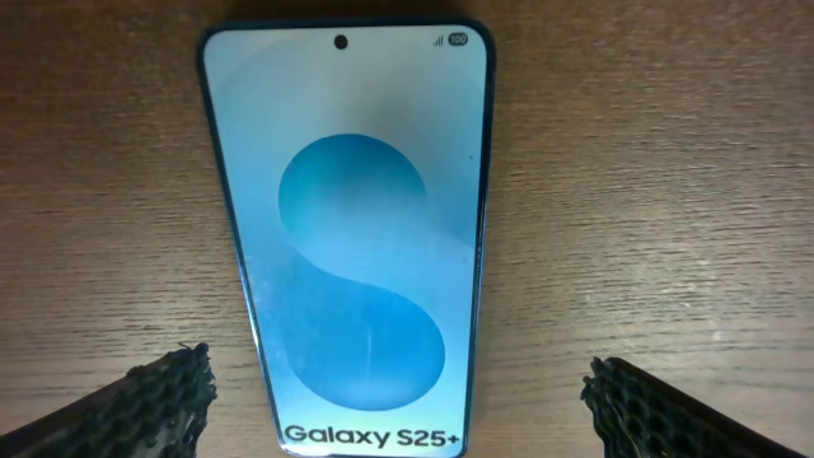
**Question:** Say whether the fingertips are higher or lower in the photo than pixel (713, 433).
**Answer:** In the photo, the fingertips appear higher than pixel (713, 433).

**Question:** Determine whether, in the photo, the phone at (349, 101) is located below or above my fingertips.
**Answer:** In the photo, the phone at (349, 101) is above the fingertips.

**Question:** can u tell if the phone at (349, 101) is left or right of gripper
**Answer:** Should be left.

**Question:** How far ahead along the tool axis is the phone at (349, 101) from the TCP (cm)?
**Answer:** The phone at (349, 101): 4.1 centimeters.

